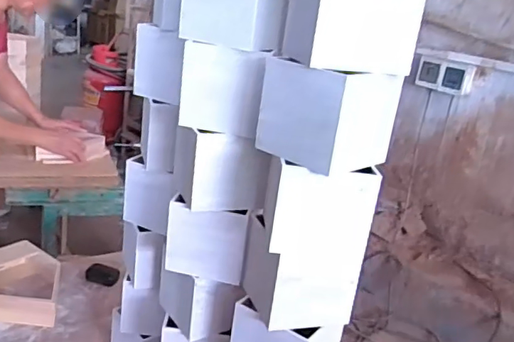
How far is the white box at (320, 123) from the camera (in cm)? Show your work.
Edges: (259, 108), (393, 128)
Physical span: about 15.6 cm
Apparent span = sqrt((393 - 259)^2 + (128 - 108)^2) = 135 px
Focal length: about 520 px
Depth = focal length * physical span / apparent span = 520 * 15.6 / 135 = 60.1 cm
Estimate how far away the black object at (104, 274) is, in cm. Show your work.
Edges: (86, 269), (119, 279)
Physical span: about 8.4 cm
Apparent span = sqrt((119 - 86)^2 + (279 - 269)^2) = 34 px
Depth = focal length * physical span / apparent span = 520 * 8.4 / 34 = 128.5 cm
